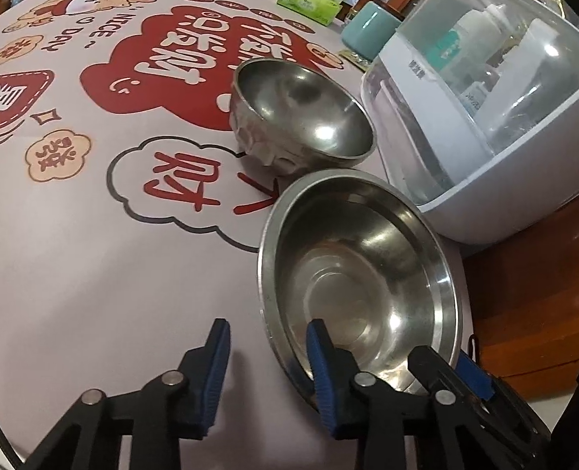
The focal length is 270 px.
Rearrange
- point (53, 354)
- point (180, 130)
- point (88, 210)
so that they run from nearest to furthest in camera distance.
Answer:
1. point (53, 354)
2. point (88, 210)
3. point (180, 130)

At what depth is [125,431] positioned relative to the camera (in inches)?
2.15

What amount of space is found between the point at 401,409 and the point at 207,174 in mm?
172

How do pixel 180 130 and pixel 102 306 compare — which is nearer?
pixel 102 306

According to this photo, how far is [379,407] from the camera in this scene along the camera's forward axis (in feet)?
0.200

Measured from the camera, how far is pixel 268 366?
14.0 cm

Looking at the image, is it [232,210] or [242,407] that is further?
[232,210]

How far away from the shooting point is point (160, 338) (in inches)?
4.78

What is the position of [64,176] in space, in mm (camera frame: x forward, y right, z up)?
(130, -143, 42)

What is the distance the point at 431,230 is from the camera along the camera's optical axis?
0.176 metres

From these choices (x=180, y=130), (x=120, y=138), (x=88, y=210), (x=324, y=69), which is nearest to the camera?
(x=88, y=210)

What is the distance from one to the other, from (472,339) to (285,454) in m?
0.234

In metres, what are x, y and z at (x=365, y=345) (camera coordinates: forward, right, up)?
(0.165, 0.051, -0.071)

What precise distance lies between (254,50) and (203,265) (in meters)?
0.291

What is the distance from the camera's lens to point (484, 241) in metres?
0.254

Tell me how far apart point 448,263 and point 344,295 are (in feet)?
0.262

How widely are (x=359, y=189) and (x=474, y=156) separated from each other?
3.92 inches

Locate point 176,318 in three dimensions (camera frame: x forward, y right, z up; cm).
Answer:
(13.0, -5.9, -4.3)

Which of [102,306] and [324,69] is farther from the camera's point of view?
[324,69]

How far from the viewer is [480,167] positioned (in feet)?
0.531

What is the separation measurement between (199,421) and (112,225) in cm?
12.3

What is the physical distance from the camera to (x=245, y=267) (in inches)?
6.32

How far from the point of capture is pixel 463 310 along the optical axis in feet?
0.805
